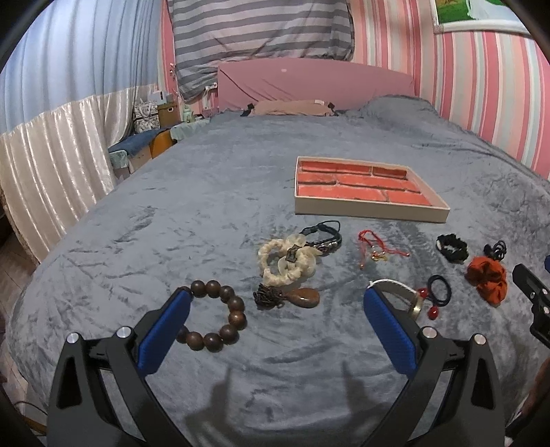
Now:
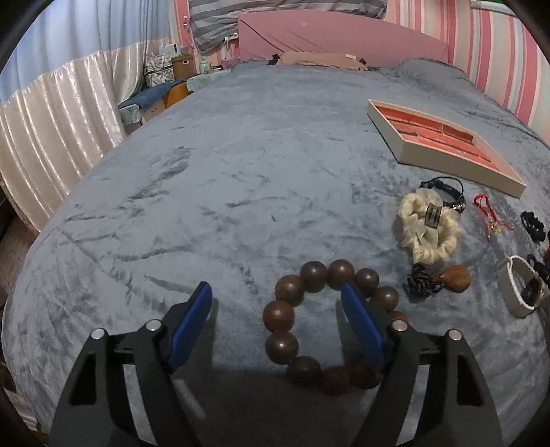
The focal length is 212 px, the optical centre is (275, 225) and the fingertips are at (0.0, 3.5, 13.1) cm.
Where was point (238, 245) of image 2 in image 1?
[168, 271]
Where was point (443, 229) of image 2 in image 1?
[297, 263]
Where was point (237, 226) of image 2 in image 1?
[169, 261]
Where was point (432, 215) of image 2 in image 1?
[291, 253]
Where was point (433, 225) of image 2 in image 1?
[292, 260]
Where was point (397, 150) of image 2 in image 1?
[294, 204]
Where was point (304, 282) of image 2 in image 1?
[192, 291]
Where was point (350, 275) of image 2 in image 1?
[217, 289]
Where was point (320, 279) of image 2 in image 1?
[199, 290]
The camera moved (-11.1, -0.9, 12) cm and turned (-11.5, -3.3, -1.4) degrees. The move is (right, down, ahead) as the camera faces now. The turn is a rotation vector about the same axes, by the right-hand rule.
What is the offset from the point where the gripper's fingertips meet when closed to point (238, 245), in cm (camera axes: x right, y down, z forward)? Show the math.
Match in image 1: (168, 271)
Lens distortion: too large to triangulate
Estimated depth ≈ 17.0 cm
Right of the camera = (x − centre x) × depth ÷ focal length = (238 − 275) × 17.0 ÷ 212 = -3.0 cm
Down from the camera = (y − centre y) × depth ÷ focal length = (245 − 225) × 17.0 ÷ 212 = 1.6 cm
Offset = (right, down, depth) − fingertips = (-3.0, 1.6, 17.0) − (0.0, 3.5, 13.1) = (-3.0, -1.9, 3.9) cm
Between the fingers? no
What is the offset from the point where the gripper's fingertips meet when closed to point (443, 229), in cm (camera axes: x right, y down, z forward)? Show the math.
Match in image 1: (297, 263)
Lens distortion: too large to triangulate
Estimated depth ≈ 15.0 cm
Right of the camera ≈ 15.4 cm
Down from the camera ≈ 0.4 cm
Offset = (right, down, depth) − fingertips = (15.4, 0.4, 15.0) − (0.0, 3.5, 13.1) = (15.4, -3.1, 1.9) cm
Between the fingers? no
